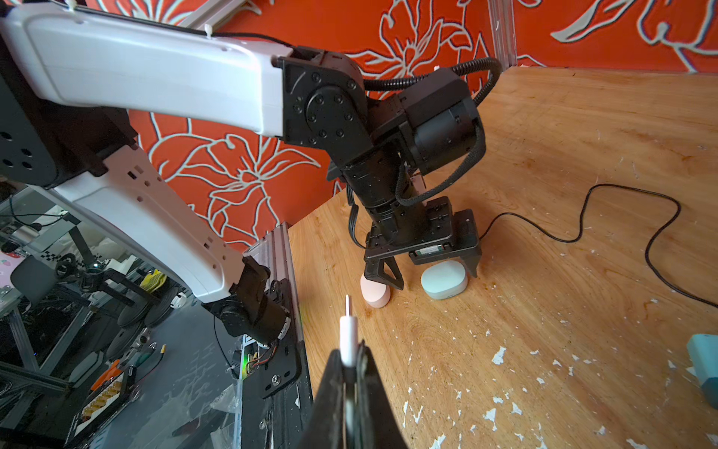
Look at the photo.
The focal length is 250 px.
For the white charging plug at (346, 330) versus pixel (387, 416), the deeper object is the white charging plug at (346, 330).
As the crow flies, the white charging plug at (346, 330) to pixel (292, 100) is 0.16 m.
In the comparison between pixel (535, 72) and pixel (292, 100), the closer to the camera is pixel (292, 100).
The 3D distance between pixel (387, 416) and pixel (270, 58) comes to 0.20 m.
